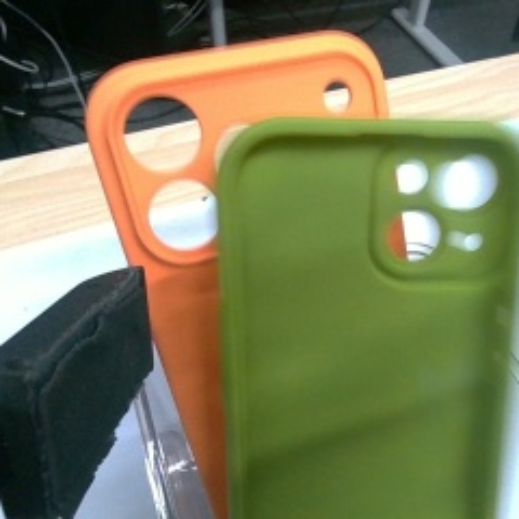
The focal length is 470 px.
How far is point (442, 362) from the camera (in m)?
0.121
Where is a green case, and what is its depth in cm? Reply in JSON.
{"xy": [366, 340], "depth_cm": 11.8}
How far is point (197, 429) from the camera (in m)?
0.130
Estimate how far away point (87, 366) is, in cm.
6.9
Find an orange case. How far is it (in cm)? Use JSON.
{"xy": [245, 83], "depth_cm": 11.0}
